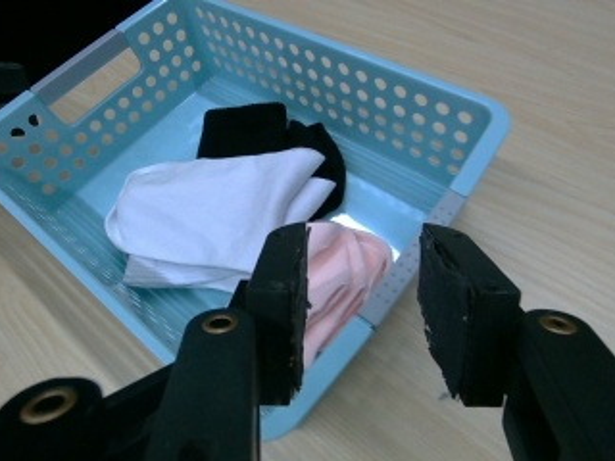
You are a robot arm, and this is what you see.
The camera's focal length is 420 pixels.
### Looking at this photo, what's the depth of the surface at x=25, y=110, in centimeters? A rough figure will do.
I'd estimate 30 centimeters.

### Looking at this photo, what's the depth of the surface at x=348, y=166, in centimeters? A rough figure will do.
I'd estimate 32 centimeters.

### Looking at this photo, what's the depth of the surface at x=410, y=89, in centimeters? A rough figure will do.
I'd estimate 25 centimeters.

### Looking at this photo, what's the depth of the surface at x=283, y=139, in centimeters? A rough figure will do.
I'd estimate 32 centimeters.

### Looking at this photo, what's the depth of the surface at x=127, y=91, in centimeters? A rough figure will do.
I'd estimate 35 centimeters.

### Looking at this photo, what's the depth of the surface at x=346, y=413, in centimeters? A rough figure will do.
I'd estimate 24 centimeters.

